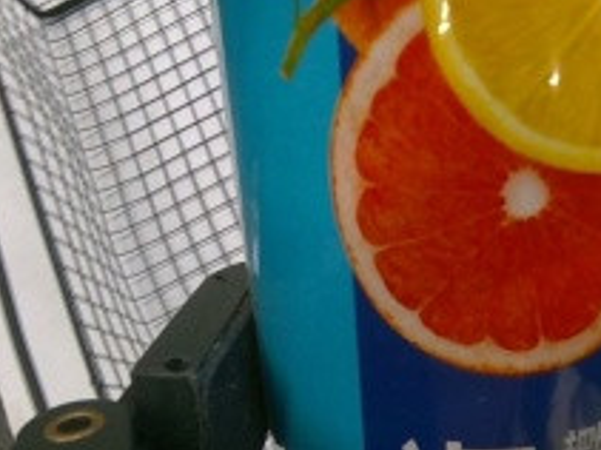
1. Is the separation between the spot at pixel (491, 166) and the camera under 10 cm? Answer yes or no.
yes
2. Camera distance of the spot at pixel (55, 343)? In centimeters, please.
about 34.1 cm
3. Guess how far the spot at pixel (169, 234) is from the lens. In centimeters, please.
about 34.0 cm
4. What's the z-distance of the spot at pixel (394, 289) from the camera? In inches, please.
about 2.4 in
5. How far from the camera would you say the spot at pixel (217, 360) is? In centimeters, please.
about 7.3 cm
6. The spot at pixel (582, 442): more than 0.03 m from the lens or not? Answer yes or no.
yes
